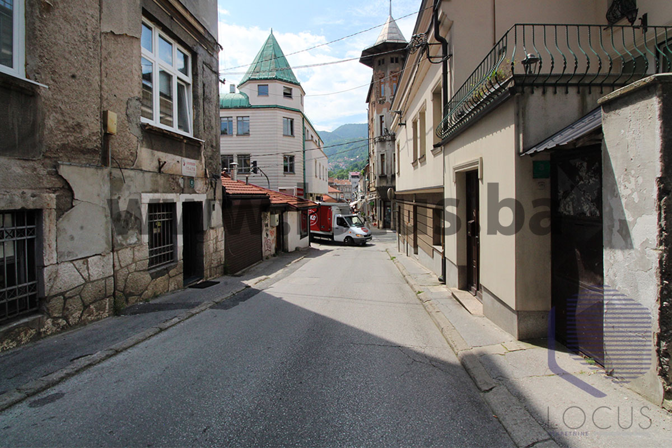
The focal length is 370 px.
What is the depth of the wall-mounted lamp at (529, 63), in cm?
477.0
